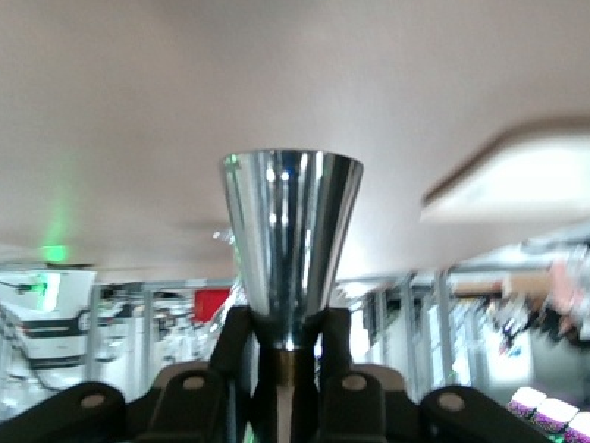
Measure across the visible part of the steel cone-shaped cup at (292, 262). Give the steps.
Real size: about 4.9 cm
Opposite edges: (292, 150), (292, 349)
Apparent size = 349 - 150 = 199 px
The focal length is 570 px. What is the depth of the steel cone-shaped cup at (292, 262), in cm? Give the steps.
Depth = focal length * real size / apparent size = 570 * 4.9 / 199 = 14.0 cm
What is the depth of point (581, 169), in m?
0.49
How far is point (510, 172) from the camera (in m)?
0.48
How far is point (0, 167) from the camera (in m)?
0.41
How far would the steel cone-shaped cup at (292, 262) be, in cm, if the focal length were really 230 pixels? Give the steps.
Depth = focal length * real size / apparent size = 230 * 4.9 / 199 = 5.7 cm
